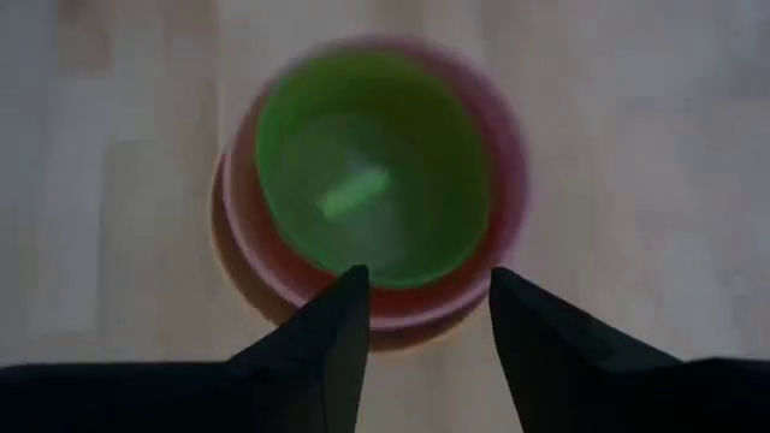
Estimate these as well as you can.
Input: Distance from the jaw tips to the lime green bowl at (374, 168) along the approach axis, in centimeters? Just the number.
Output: 13.8
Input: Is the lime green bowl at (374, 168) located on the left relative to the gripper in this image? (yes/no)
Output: Yes.
